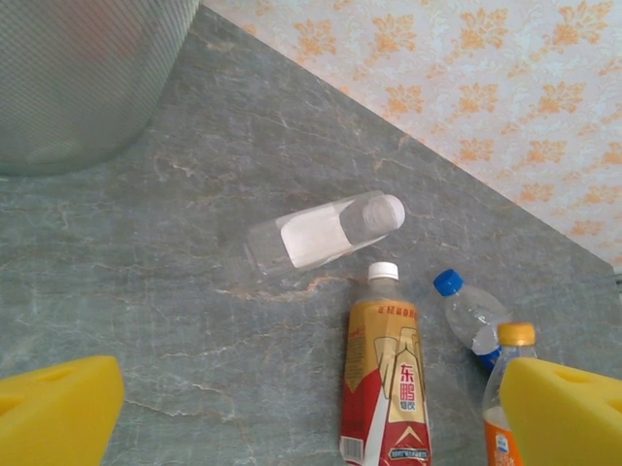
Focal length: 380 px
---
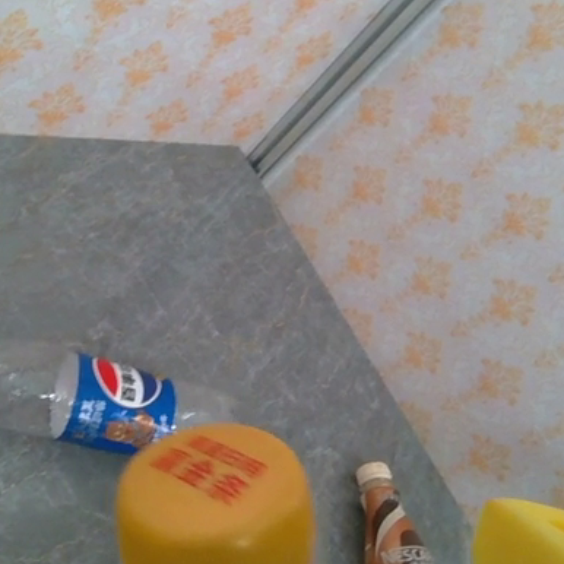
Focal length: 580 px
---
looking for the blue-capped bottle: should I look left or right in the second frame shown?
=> left
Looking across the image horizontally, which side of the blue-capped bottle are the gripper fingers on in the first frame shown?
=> left
